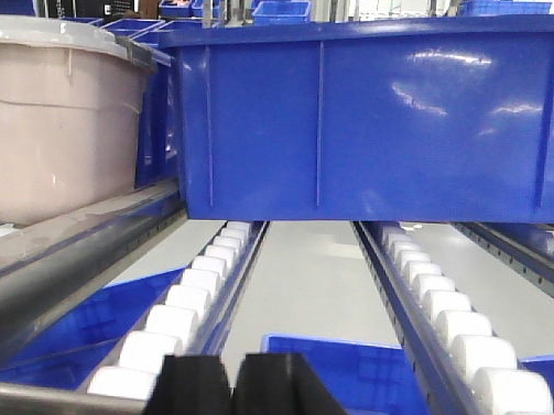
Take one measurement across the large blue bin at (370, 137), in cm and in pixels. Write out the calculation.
True size ≈ 17.0 cm
Opposite edges: (370, 22), (370, 219)
Size in the image = 219 - 22 = 197 px
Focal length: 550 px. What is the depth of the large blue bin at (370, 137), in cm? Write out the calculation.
Depth = focal length × true size / size in the image = 550 × 17.0 / 197 = 47.5 cm
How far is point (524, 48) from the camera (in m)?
0.443
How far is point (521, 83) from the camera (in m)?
0.452
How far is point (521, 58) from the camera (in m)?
0.446
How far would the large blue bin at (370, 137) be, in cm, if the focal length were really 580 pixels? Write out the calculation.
Depth = focal length × true size / size in the image = 580 × 17.0 / 197 = 50.1 cm
